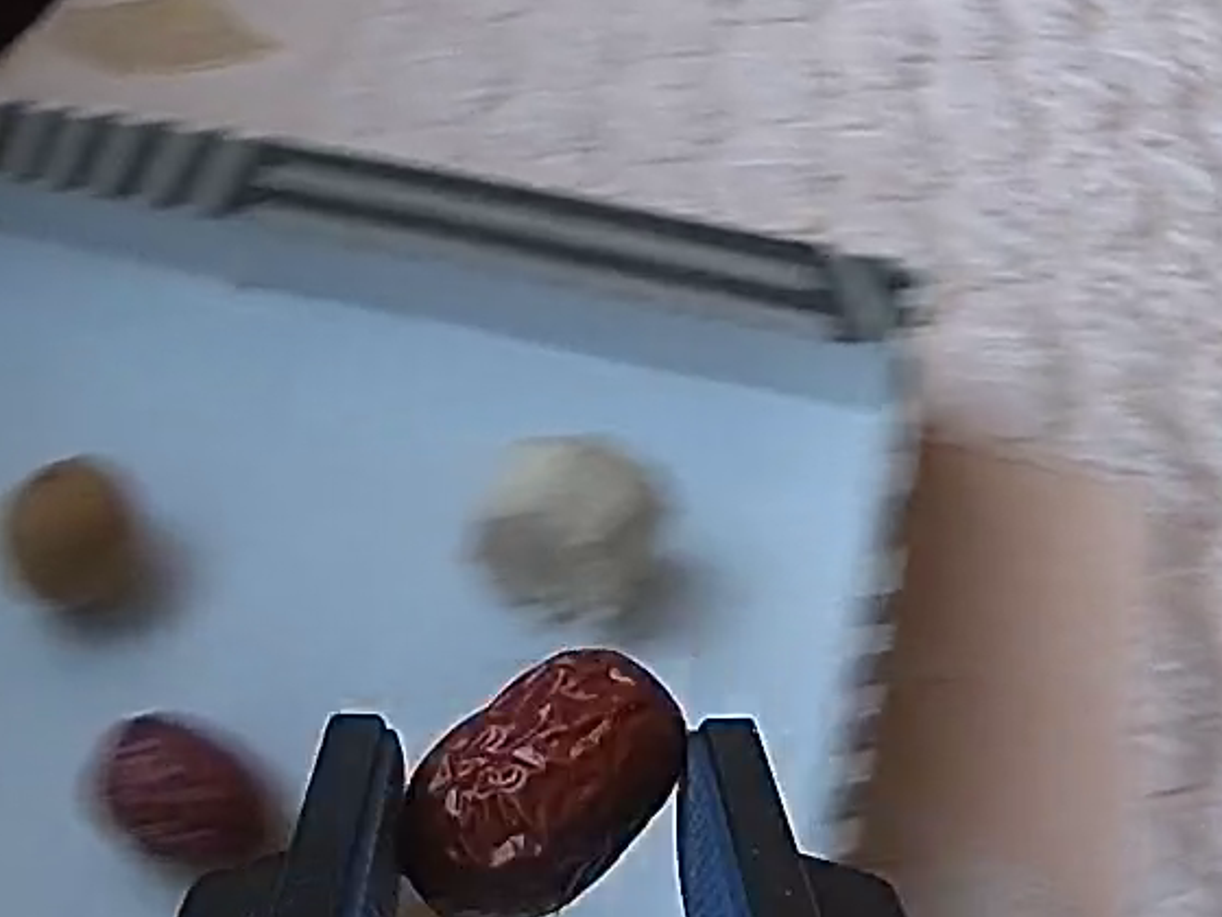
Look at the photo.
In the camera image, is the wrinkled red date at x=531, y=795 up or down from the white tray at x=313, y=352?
down
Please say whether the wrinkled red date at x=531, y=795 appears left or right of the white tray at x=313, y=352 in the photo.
right
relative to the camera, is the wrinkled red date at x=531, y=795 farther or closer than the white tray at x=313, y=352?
closer
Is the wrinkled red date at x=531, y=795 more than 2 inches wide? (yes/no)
No
